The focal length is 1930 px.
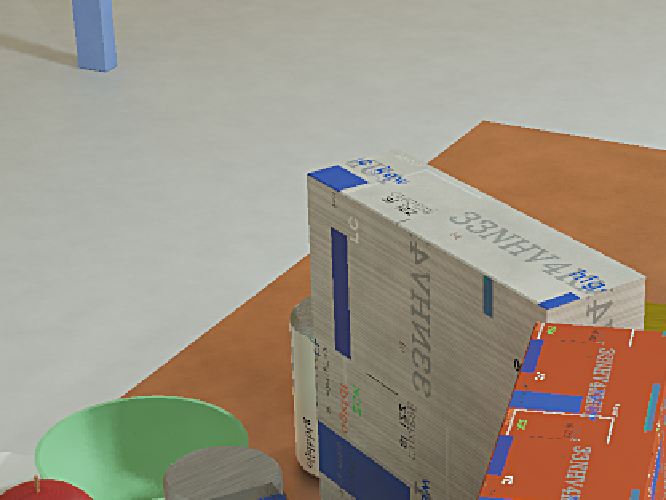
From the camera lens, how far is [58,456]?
48.83 inches

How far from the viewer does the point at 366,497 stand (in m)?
1.043

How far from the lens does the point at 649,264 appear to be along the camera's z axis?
153.4 centimetres

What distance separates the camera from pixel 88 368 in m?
2.707

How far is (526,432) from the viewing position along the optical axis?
711 mm

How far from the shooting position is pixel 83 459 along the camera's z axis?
1255mm
